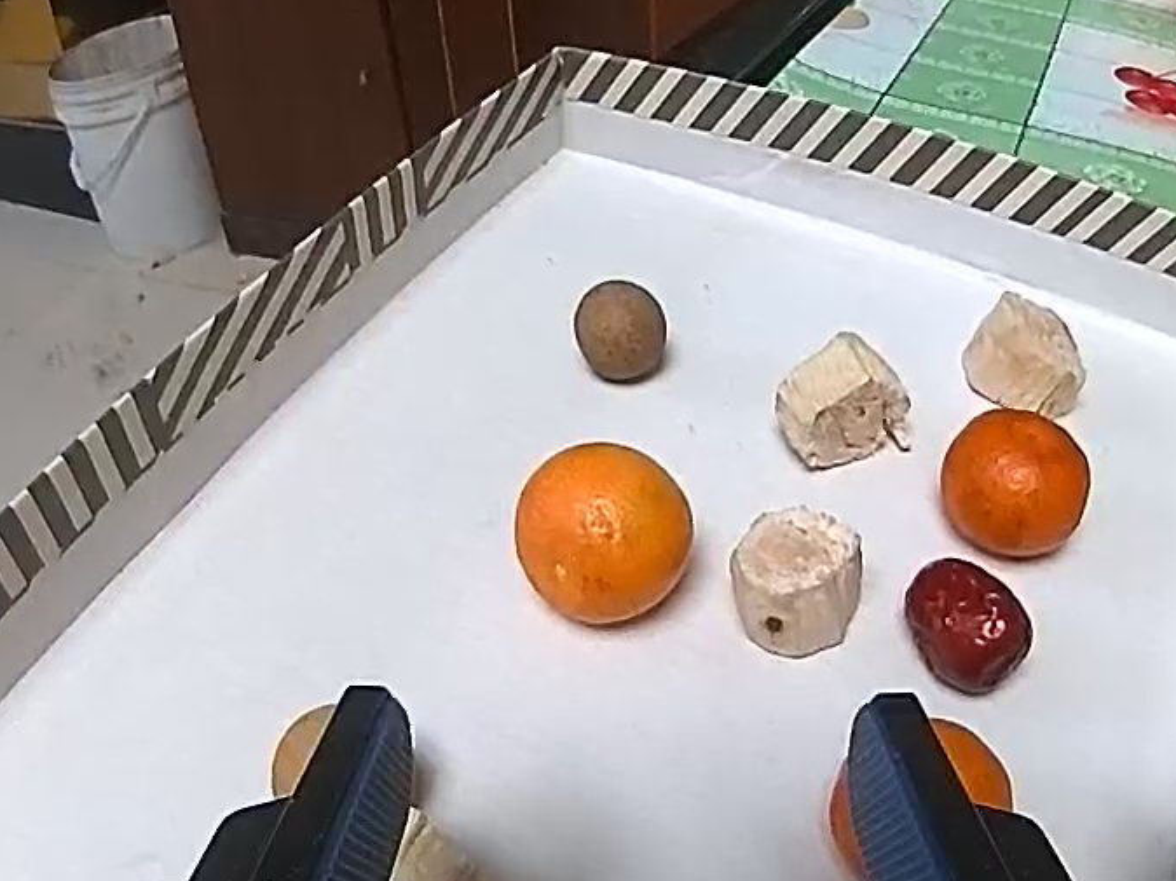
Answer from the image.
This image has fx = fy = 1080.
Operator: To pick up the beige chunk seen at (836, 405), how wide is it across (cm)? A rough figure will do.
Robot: 3 centimeters
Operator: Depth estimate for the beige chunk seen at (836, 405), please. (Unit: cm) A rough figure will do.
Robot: 23 centimeters
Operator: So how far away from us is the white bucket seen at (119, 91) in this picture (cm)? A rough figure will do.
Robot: 158 centimeters
